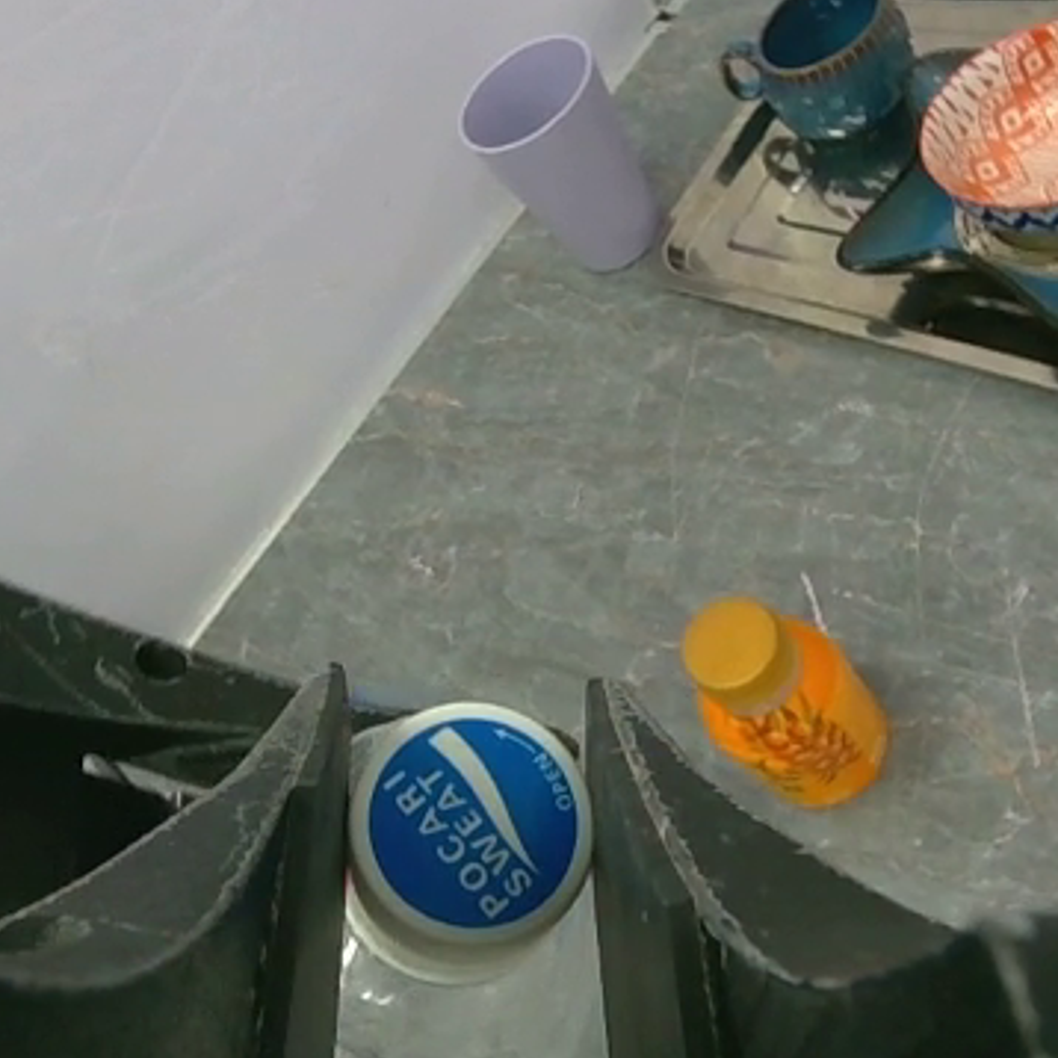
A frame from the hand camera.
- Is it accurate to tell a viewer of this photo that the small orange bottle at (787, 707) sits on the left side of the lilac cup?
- no
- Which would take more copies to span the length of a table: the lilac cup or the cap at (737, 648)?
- the cap
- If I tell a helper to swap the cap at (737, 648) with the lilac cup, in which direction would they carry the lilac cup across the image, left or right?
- right
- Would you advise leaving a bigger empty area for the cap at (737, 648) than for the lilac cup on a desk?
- no
